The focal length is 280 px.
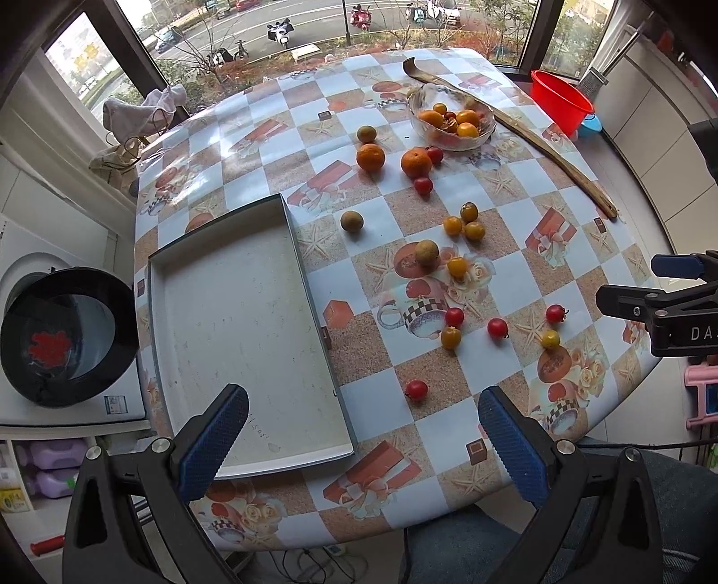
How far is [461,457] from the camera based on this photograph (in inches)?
9.59

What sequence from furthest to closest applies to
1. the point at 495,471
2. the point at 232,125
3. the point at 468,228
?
1. the point at 232,125
2. the point at 468,228
3. the point at 495,471

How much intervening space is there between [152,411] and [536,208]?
59.3 cm

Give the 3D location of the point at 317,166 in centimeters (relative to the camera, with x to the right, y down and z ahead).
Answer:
(-6.0, -19.1, 34.0)

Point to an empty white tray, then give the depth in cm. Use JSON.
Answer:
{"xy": [234, 323], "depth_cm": 29.3}

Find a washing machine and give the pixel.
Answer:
(59, 331)

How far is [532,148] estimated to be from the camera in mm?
330

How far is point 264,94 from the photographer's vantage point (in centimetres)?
38.5

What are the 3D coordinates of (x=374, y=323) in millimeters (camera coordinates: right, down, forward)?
(13, 17, 288)

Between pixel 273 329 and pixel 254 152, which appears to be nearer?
pixel 273 329

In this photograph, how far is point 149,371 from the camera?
0.959 ft

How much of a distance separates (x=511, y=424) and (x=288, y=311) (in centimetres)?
25.4

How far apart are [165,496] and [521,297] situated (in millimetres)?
339

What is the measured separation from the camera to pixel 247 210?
0.300 metres

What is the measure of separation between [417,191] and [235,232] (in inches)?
9.30

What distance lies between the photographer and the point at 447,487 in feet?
0.773

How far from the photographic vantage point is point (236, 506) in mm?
243

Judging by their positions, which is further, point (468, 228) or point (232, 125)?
point (232, 125)

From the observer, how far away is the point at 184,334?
29.6 centimetres
